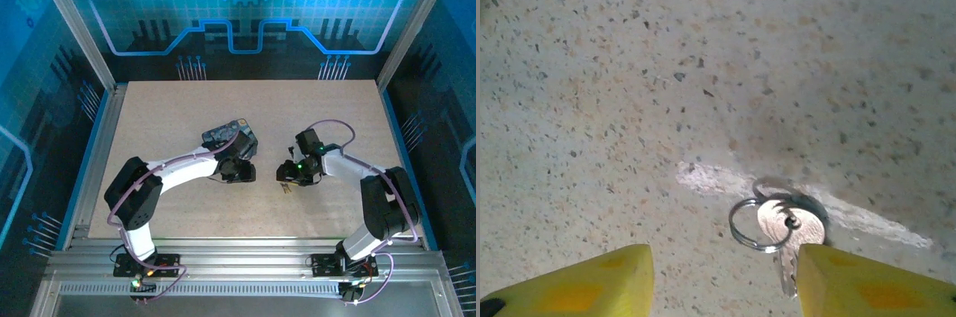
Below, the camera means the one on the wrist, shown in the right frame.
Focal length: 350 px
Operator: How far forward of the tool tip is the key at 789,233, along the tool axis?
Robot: 24 mm.
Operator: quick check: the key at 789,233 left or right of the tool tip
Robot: Right.
